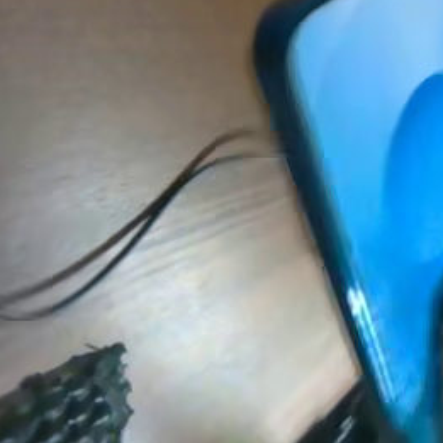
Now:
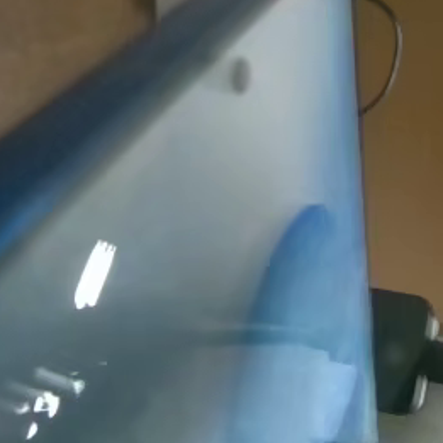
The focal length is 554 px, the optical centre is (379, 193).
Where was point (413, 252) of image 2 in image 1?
out of view
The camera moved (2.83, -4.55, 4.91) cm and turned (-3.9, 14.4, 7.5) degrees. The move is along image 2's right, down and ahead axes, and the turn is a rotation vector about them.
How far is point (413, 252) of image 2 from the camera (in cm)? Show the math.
Same point in image 1: out of view, so can't triangulate
Estimated depth ≈ 90.6 cm
